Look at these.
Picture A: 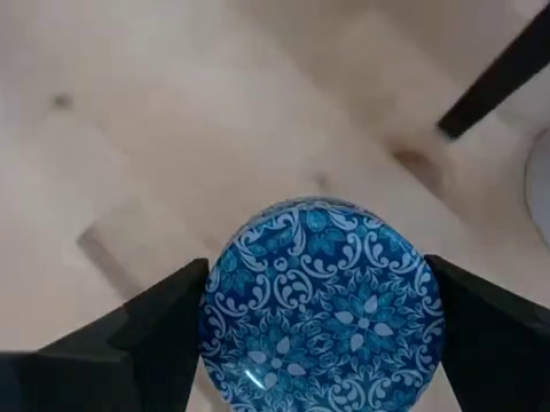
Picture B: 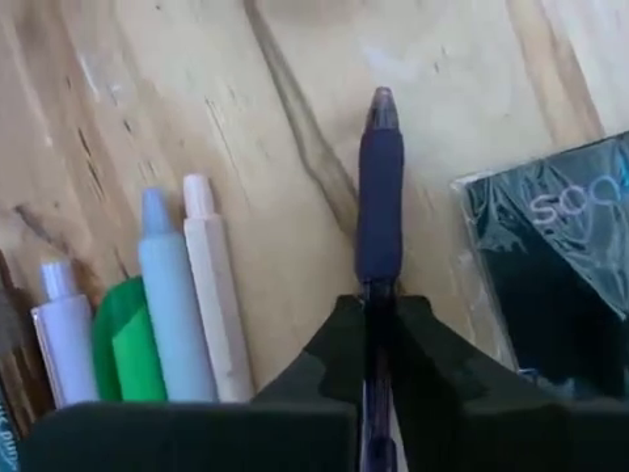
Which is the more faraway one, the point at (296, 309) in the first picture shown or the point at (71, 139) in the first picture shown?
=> the point at (71, 139) in the first picture shown
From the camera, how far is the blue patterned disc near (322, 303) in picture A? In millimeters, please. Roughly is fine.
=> approximately 85 millimeters
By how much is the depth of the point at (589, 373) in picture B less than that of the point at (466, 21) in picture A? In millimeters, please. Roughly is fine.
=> 69 millimeters
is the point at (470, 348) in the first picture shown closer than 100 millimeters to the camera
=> yes
